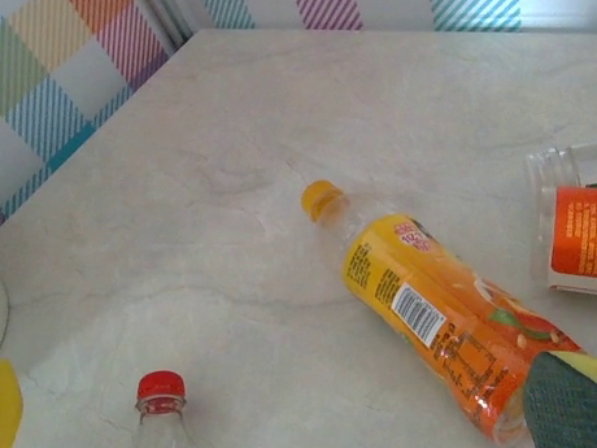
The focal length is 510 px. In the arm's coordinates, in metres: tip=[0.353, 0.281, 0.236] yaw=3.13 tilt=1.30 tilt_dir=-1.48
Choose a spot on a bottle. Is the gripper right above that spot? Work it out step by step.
Bottle: pixel (473, 334)
Going straight down, the gripper lands: below the image
Gap right in the image ≈ 0.044 m
Gap up in the image ≈ 0.090 m
Image right, in the arm's axes = (cos(yaw), sin(yaw)) = (cos(3.13), sin(3.13)) = (-1.000, 0.012)
Image up, in the arm's axes = (-sin(yaw), cos(yaw)) = (-0.012, -1.000)
Move = gap right * image right + gap up * image up = 0.044 * (-1.000, 0.012) + 0.090 * (-0.012, -1.000) = (-0.045, -0.089) m
Goal = tip + move = (0.353, 0.281) + (-0.045, -0.089) = (0.308, 0.192) m
Distance to move = sqrt((-0.045)^2 + (-0.089)^2) = 0.100 m
Lined up (within 0.02 m)? 0.100 >= 0.02, so no
